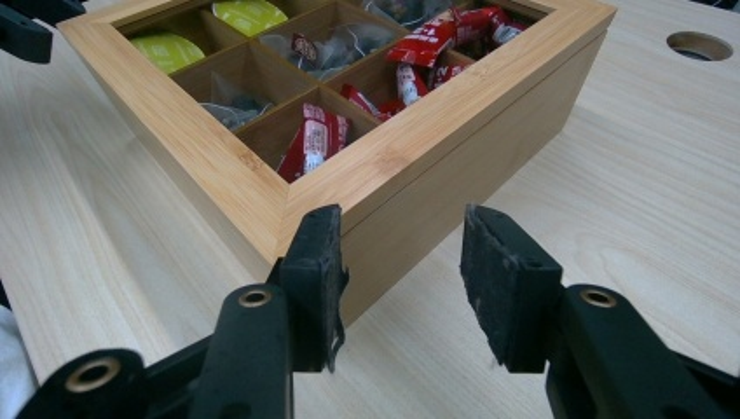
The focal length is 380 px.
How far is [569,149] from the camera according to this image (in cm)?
26.3

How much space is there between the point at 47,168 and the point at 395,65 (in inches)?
10.29

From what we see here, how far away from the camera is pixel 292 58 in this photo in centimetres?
21.9

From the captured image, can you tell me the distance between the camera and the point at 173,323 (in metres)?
0.198

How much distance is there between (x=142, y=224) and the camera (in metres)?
0.240

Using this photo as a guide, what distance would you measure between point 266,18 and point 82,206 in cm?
18.0

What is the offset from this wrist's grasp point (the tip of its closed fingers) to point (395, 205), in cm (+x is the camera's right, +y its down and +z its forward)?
(0.2, -0.8, 4.0)

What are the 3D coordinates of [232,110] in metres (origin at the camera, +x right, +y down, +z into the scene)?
(-0.078, -0.056, 0.216)

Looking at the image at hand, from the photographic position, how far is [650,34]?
350mm

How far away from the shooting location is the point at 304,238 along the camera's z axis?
8.1cm

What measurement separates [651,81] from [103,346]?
0.421 meters

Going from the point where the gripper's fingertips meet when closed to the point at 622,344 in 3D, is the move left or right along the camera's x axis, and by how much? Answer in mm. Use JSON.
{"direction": "right", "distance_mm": 28}

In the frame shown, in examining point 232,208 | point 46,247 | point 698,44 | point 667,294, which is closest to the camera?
point 232,208

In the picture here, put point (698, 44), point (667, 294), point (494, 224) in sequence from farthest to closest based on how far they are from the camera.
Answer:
point (698, 44)
point (667, 294)
point (494, 224)

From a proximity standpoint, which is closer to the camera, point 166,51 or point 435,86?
point 435,86

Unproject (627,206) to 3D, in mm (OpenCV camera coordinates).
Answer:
(158, -1, 231)

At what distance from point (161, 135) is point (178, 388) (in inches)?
4.88

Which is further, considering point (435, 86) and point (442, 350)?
point (435, 86)

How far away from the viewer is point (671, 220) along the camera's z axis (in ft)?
0.732

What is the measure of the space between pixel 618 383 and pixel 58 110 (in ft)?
1.354

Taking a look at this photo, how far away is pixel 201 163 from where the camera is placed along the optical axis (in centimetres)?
14.5

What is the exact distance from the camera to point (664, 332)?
18.3 centimetres

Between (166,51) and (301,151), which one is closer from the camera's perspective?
(301,151)

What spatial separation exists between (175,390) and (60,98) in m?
0.378

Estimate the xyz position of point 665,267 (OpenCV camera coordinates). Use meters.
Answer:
(0.161, 0.032, 0.205)

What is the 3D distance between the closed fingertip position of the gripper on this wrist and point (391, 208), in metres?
0.040

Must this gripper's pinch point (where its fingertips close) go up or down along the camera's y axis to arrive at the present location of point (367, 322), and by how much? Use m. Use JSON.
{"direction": "down", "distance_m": 0.051}
